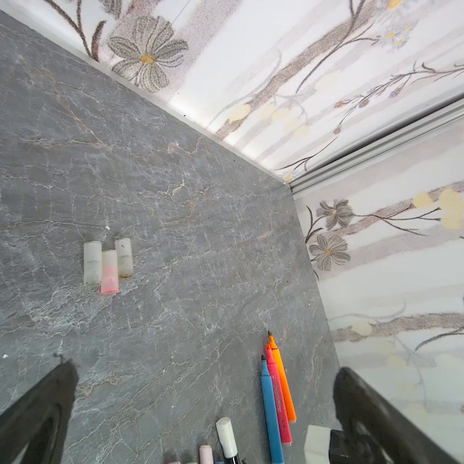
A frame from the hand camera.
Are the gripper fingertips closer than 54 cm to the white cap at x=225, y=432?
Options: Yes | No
Yes

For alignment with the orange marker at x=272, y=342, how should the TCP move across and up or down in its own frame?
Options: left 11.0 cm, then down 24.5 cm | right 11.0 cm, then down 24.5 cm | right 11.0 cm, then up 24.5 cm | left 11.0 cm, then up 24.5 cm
right 11.0 cm, then down 24.5 cm

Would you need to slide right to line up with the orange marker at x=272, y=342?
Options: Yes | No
Yes

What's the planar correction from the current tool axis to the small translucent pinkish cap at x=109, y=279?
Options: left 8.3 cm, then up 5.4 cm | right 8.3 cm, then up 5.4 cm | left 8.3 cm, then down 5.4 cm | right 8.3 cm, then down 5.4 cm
left 8.3 cm, then down 5.4 cm

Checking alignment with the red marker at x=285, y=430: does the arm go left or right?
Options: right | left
right

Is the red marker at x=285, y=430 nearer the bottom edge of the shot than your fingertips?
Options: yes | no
yes

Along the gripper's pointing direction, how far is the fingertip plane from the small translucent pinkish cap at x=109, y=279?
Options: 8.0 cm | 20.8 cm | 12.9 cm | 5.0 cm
12.9 cm

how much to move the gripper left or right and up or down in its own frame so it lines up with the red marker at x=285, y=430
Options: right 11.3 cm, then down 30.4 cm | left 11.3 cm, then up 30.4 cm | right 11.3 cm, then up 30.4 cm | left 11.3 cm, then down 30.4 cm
right 11.3 cm, then down 30.4 cm

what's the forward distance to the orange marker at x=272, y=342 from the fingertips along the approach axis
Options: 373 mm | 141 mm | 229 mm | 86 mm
229 mm

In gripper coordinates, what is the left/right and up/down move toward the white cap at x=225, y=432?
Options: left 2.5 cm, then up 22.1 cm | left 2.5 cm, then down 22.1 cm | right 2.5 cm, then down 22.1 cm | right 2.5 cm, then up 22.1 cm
right 2.5 cm, then down 22.1 cm

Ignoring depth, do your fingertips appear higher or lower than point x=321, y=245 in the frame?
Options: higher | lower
lower

